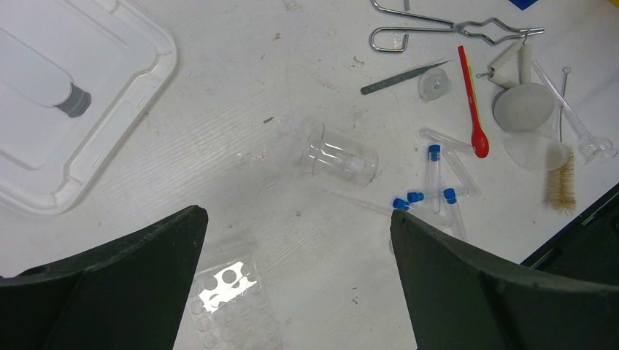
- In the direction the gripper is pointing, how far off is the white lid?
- Approx. 0.206 m.
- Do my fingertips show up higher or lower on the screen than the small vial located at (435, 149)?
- In the picture, the fingertips appear lower than the small vial located at (435, 149).
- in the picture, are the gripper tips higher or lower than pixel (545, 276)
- In the picture, the gripper tips appear higher than pixel (545, 276).
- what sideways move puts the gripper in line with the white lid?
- For the white lid: 0.214 m to the left.
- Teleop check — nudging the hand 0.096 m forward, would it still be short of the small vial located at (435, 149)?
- yes
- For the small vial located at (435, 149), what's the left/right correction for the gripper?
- 0.160 m to the right.
